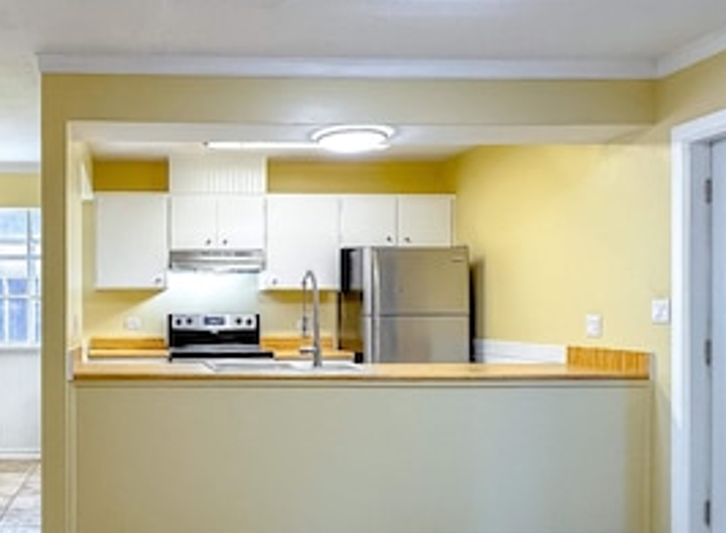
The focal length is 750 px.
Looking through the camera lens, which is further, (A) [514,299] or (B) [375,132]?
(A) [514,299]

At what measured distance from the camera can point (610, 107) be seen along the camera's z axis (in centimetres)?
426

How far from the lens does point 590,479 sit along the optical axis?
4191 mm

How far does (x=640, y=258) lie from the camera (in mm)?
4323

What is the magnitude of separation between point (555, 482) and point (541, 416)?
336mm

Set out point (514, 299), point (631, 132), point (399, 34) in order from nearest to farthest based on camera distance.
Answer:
point (399, 34)
point (631, 132)
point (514, 299)

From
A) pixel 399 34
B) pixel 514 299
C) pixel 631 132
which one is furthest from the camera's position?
pixel 514 299

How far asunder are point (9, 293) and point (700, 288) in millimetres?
4646

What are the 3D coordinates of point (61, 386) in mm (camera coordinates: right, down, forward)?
(-1460, 584, 3407)

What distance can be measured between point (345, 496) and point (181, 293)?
8.45 ft

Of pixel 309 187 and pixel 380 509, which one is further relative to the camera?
pixel 309 187

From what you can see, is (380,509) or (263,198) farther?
(263,198)

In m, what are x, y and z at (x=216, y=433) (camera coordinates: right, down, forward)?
(-0.74, 0.83, 3.66)

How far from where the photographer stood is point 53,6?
9.44ft

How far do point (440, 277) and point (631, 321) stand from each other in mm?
1681

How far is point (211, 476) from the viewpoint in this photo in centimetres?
364

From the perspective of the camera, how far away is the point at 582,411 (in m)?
4.20

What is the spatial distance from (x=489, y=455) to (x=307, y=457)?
0.93 metres

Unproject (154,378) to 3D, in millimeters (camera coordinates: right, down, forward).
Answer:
(-1038, 556, 3582)

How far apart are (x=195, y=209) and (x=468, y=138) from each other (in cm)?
220

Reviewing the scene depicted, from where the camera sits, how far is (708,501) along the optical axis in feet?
13.4

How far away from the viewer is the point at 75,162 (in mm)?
3895

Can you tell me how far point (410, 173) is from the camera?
6424 millimetres
